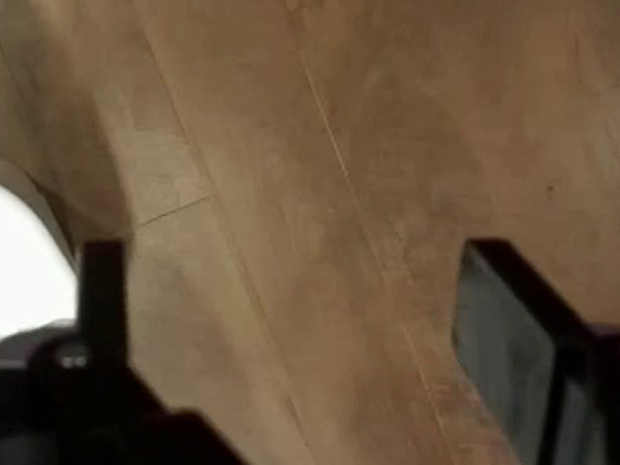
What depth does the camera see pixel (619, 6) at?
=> Around 123.5 centimetres.
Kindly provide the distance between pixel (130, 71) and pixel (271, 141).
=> Around 18.4 centimetres.
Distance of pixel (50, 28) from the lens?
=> Around 108.4 centimetres.
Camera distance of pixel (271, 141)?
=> Around 116.3 centimetres.
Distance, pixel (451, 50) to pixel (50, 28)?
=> Around 46.9 centimetres.
